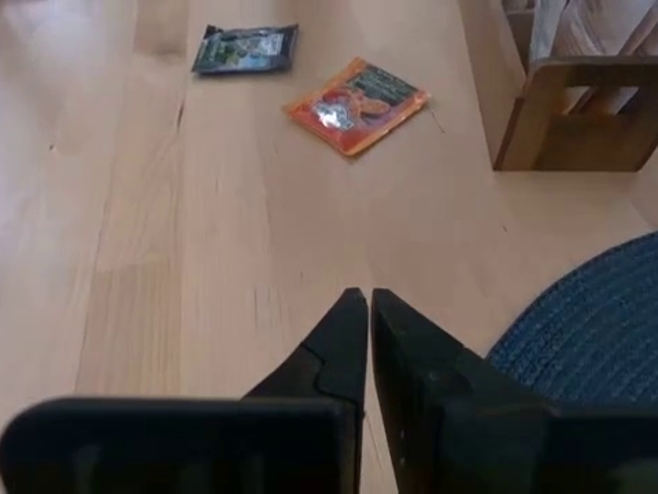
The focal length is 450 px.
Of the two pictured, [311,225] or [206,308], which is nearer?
[206,308]

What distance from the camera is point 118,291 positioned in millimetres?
218

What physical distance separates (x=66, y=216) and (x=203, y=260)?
9.3 cm

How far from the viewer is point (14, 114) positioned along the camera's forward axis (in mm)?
315

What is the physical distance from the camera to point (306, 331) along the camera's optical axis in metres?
0.200

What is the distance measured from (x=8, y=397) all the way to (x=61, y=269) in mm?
67

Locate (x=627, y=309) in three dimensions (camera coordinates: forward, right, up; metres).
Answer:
(0.195, 0.129, -0.027)

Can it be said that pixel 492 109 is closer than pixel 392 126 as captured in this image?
Yes

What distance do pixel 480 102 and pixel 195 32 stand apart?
242mm

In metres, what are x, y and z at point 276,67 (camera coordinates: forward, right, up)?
(0.324, -0.039, 0.131)

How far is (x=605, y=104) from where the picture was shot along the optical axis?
217 millimetres

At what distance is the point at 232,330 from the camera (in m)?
0.202

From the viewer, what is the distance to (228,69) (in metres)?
0.325

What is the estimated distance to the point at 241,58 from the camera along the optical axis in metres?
0.332

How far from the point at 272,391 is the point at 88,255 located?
209 millimetres

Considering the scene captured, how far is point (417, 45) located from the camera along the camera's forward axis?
0.334 m

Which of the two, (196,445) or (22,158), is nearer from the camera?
(196,445)
